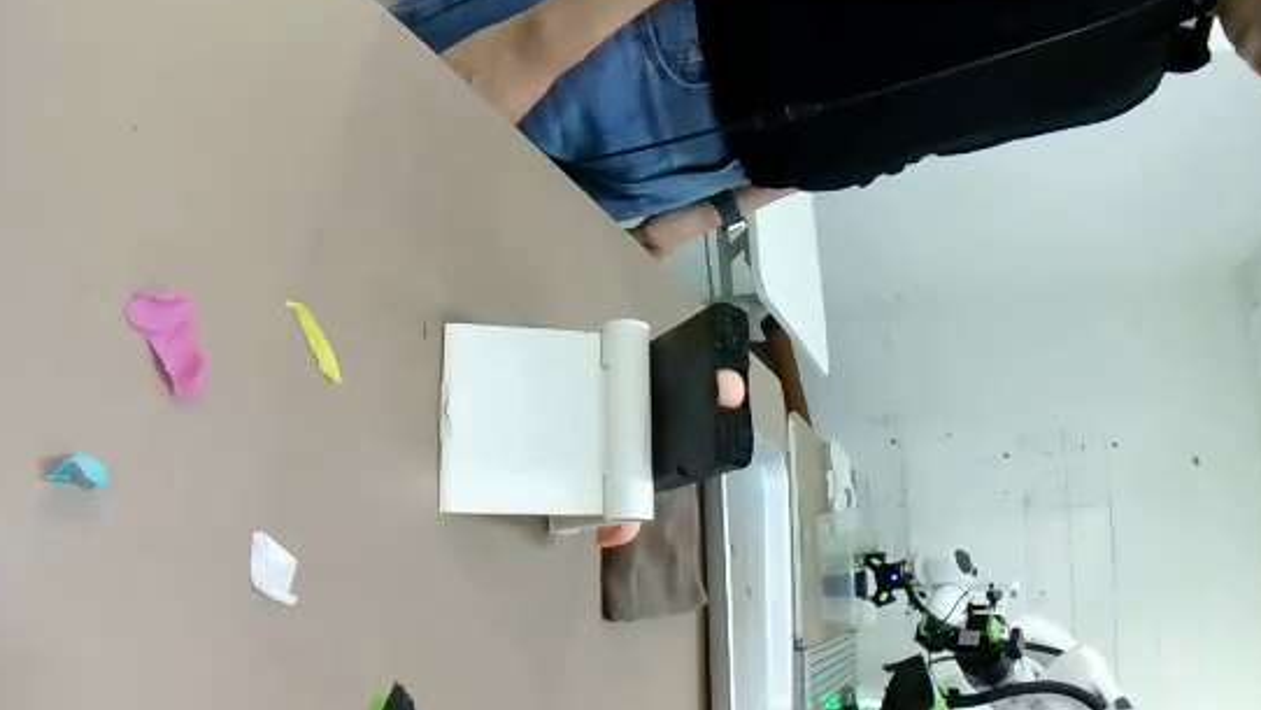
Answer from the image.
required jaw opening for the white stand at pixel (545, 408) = 11.0 cm.
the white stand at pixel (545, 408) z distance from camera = 44.4 cm.
